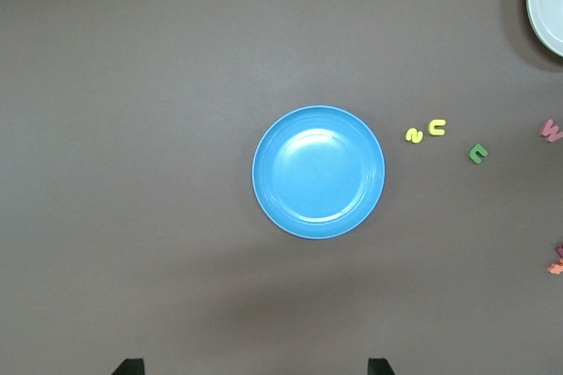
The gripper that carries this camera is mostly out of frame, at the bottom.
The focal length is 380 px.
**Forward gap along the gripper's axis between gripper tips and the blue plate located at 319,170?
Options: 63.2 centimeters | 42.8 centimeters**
42.8 centimeters

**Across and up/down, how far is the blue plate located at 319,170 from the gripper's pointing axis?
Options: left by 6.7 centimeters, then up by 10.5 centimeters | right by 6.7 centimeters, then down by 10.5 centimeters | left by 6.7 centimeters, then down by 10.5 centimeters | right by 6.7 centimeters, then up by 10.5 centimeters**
right by 6.7 centimeters, then up by 10.5 centimeters

